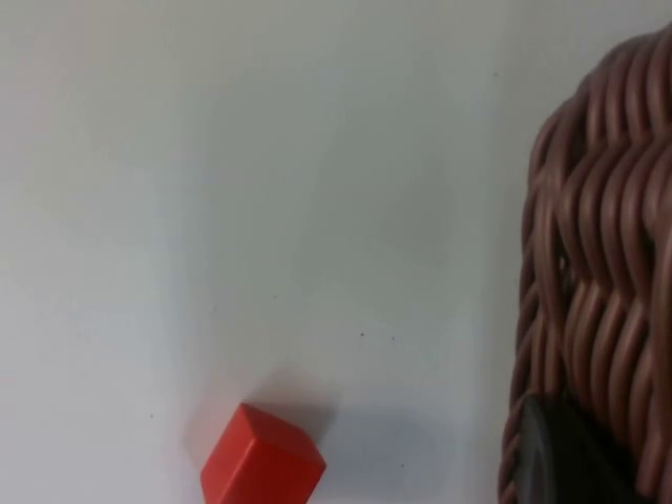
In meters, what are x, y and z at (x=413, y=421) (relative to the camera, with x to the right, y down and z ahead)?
(0.029, 0.062, 0.253)

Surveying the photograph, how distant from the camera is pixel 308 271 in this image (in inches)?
8.94

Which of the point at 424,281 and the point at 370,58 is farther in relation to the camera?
the point at 424,281

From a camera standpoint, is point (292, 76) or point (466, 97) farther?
point (466, 97)

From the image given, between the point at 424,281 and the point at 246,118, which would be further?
the point at 424,281

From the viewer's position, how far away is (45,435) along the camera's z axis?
0.207 meters

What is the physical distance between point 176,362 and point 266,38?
110mm

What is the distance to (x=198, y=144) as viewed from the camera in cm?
20.6

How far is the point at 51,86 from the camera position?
0.621 ft

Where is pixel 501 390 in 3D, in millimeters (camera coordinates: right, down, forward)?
(66, 52, 265)

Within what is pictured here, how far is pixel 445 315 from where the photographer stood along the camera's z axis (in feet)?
0.819

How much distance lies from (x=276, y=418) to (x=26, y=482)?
0.270 feet

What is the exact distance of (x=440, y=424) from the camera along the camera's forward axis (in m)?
0.258

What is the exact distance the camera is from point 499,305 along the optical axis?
0.844ft

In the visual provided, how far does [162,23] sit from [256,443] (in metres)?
0.131

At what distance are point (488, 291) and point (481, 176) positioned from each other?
1.78 inches

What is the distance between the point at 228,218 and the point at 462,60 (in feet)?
0.333

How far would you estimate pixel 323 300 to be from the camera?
0.231 metres

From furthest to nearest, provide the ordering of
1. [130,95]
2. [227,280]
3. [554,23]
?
[554,23] → [227,280] → [130,95]

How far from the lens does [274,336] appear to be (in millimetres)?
227

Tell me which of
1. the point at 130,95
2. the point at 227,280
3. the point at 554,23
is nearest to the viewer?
the point at 130,95

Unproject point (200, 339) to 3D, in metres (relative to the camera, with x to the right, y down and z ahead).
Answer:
(-0.047, 0.026, 0.218)

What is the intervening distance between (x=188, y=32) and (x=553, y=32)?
13.5cm
